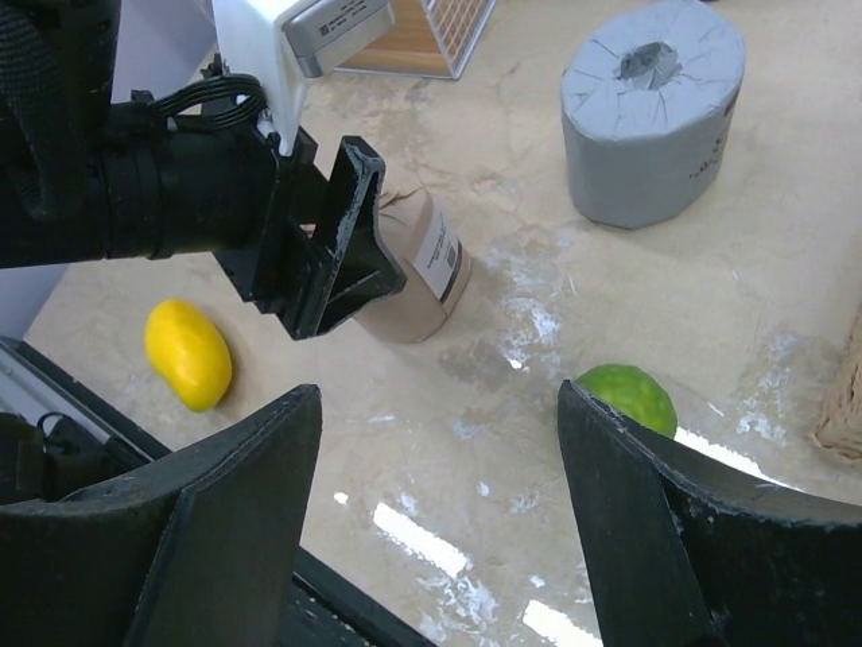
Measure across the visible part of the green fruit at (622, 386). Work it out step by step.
True size ≈ 5.7 cm
Opposite edges: (594, 368), (676, 419)
Size in the image = √((676 − 594)² + (419 − 368)²) = 97 px
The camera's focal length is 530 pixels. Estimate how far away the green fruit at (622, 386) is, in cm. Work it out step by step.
Depth = focal length × true size / size in the image = 530 × 5.7 / 97 = 31.1 cm
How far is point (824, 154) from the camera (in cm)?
38.2
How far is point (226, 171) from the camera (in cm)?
21.3
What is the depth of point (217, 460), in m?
0.091
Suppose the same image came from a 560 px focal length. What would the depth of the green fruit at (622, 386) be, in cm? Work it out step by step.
Depth = focal length × true size / size in the image = 560 × 5.7 / 97 = 32.9 cm
